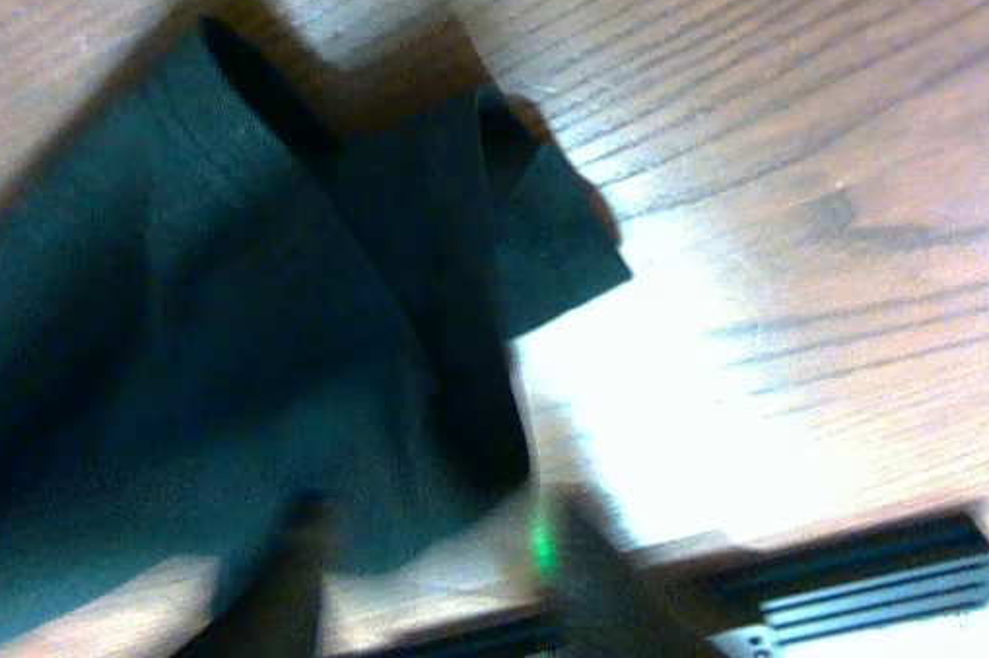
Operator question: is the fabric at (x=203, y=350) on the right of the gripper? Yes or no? no
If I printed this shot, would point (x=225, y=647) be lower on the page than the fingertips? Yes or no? yes
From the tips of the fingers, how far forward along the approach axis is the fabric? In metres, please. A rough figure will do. 0.10 m
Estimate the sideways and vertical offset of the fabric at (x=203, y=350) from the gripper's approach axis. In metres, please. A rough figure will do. 0.07 m to the left; 0.02 m down
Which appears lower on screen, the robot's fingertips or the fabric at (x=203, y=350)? the robot's fingertips
